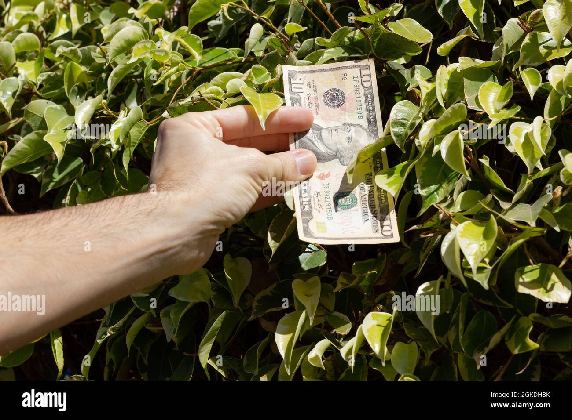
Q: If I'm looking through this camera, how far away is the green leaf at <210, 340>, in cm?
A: ~65 cm
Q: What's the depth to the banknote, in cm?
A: ~67 cm
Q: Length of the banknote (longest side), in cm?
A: ~16 cm
